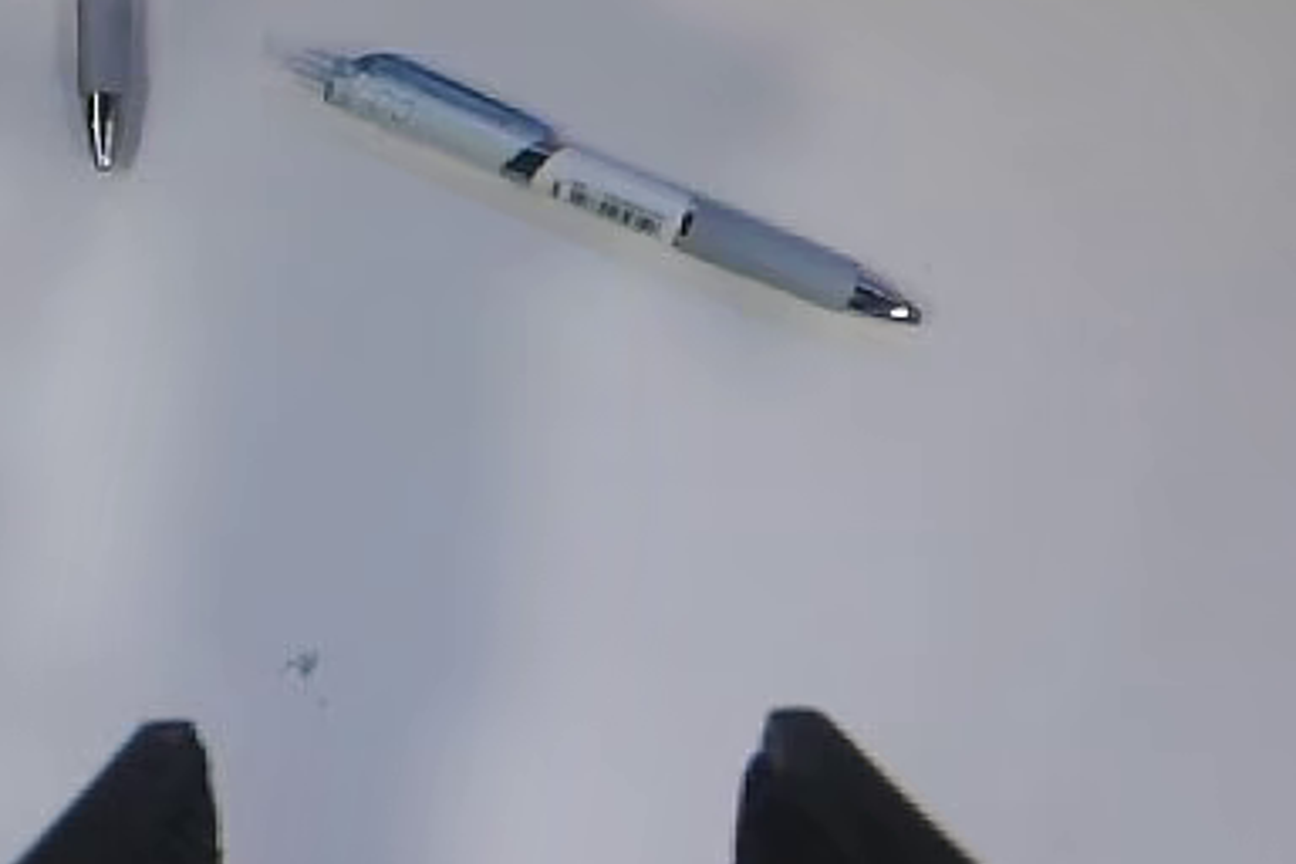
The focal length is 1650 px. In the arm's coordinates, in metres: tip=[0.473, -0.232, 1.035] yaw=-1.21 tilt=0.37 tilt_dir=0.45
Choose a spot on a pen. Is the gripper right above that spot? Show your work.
Pen: pixel (386, 89)
Where the gripper would land: (483, 466)
Offset right in the image ≈ -0.021 m
Offset up in the image ≈ 0.082 m
Image right, in the arm's axes = (cos(yaw), sin(yaw)) = (cos(-1.21), sin(-1.21)) = (0.353, -0.936)
Image up, in the arm's axes = (-sin(yaw), cos(yaw)) = (0.936, 0.353)
Move = offset right * image right + offset up * image up = -0.021 * (0.353, -0.936) + 0.082 * (0.936, 0.353) = (0.069, 0.049) m
Target = tip + move = (0.473, -0.232) + (0.069, 0.049) = (0.542, -0.183) m
Length of the move = sqrt(0.069^2 + 0.049^2) = 0.085 m
Lined up (within 0.02 m)? 0.085 >= 0.02, so no
